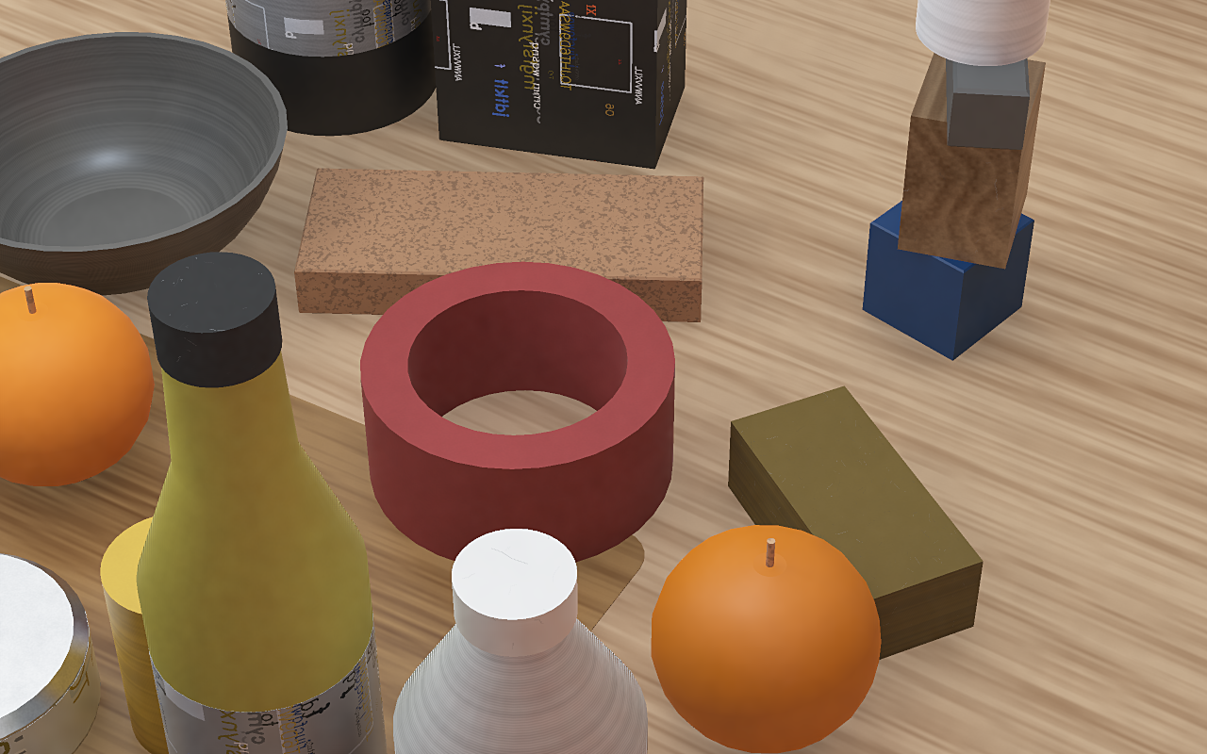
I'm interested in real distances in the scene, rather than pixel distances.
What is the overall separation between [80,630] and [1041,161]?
454 mm

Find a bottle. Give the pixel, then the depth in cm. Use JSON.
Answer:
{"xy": [249, 540], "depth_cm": 58.3}

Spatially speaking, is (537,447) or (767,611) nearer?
(767,611)

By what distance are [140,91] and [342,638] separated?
0.422 meters

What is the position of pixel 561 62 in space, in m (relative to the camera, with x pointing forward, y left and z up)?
(0.953, 0.017, 0.127)

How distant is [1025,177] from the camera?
868 mm

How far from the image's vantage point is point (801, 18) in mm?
1063

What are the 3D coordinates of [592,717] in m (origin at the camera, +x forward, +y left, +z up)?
(0.578, 0.003, -0.083)

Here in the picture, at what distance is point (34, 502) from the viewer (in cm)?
83.2

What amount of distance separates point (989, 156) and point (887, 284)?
80 millimetres

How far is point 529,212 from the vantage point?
921mm

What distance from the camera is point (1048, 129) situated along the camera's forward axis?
39.29 inches

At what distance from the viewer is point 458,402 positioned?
86.8cm

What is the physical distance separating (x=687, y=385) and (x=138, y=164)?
257 mm

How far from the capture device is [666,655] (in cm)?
72.2

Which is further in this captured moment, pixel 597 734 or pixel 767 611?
pixel 767 611

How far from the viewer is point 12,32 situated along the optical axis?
1.057 m

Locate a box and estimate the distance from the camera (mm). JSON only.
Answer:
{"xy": [493, 222], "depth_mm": 916}

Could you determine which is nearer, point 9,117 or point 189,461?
point 189,461
